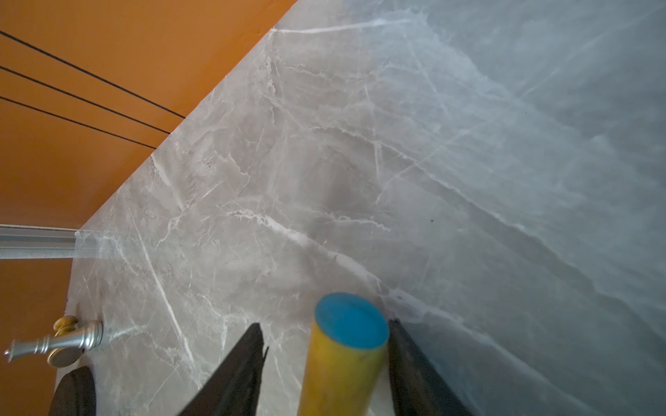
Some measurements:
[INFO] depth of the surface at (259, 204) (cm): 15.9
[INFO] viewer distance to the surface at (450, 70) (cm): 10.3
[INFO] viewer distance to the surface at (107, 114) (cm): 24.5
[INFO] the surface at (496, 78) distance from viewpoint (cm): 9.2
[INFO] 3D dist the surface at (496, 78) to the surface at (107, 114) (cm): 33.7
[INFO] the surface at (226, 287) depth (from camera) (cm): 16.5
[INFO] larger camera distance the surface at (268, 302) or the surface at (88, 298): surface at (88, 298)
